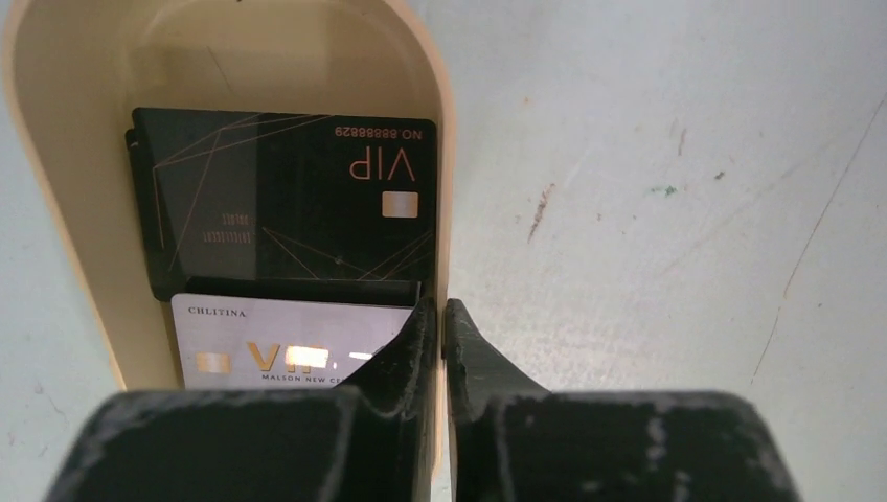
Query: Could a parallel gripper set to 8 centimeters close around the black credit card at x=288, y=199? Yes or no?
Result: yes
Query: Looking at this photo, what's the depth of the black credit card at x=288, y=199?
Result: 138 millimeters
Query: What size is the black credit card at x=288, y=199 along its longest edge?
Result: 93 millimeters
